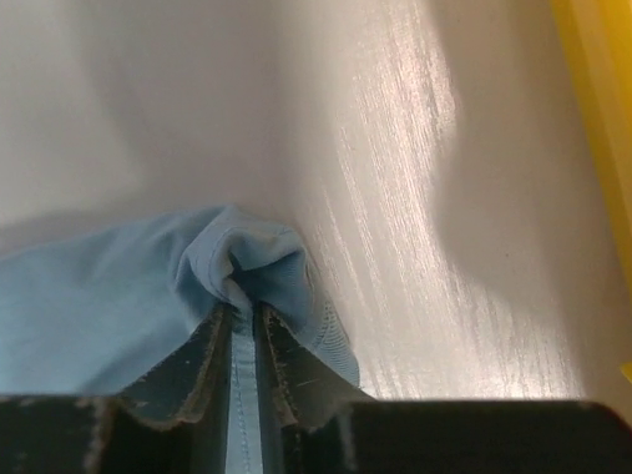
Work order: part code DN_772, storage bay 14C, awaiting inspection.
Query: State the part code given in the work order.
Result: The part code is DN_772.
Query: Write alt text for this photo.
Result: A dark gripper pinches a fold of blue fabric on a pale surface, with a yellow object along the right edge.
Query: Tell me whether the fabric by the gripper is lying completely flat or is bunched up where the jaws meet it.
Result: The fabric is bunched up into a raised fold at the gripper's jaws.
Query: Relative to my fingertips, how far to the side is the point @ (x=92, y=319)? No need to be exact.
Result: left 52 mm
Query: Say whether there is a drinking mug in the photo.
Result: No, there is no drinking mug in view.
